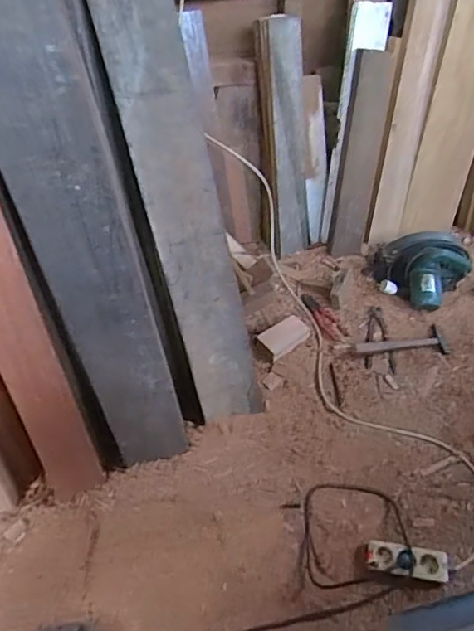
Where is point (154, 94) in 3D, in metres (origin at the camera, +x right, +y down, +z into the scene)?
(-0.152, -0.410, 0.907)

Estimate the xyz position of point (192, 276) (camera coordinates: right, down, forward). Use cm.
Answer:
(-9.7, -8.6, 108.7)

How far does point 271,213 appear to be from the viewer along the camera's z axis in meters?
1.552

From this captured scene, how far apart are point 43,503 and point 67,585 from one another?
176mm

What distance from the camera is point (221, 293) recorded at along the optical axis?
3.650ft

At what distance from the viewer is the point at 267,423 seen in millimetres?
1239

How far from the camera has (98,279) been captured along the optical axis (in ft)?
2.821

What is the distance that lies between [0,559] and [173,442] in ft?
1.365

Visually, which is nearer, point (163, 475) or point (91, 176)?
point (91, 176)

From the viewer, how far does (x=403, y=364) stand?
1341mm

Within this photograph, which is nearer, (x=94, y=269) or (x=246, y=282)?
(x=94, y=269)

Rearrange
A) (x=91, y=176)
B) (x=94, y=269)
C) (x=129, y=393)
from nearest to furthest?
(x=91, y=176), (x=94, y=269), (x=129, y=393)

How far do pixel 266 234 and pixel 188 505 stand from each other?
0.845m

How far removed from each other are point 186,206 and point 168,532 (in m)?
0.708

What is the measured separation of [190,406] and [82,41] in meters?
0.814

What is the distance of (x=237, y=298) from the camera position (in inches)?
44.15

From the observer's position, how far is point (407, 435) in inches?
48.73

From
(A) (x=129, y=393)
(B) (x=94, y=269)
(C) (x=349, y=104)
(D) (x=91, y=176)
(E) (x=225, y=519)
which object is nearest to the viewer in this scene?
(D) (x=91, y=176)

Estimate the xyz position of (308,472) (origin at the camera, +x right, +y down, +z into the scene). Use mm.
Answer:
(168, 365, 1195)

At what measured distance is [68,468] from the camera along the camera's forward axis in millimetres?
1087

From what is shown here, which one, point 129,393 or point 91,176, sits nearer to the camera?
point 91,176

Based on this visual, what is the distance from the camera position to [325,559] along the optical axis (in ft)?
3.612

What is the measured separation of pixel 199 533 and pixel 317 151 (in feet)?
3.695
